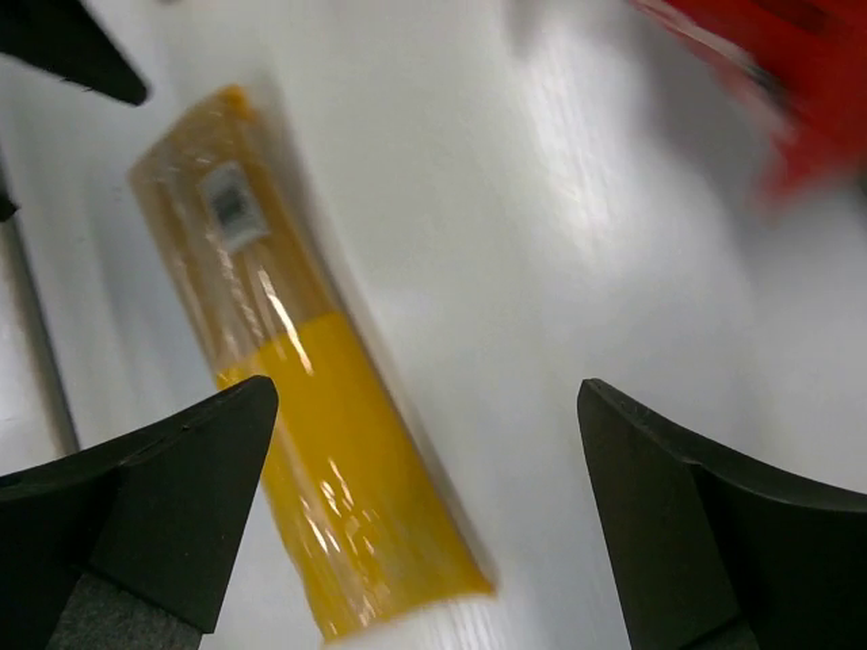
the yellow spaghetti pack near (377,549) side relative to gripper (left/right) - Left.
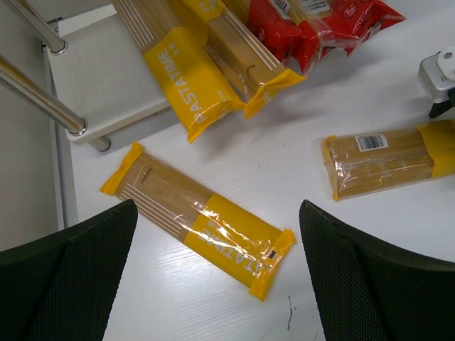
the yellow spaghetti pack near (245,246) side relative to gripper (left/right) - Right.
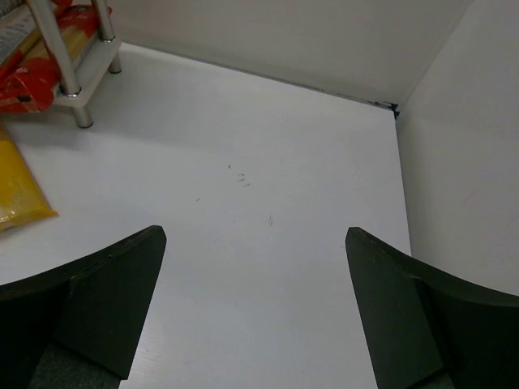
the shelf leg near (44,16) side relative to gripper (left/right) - Left.
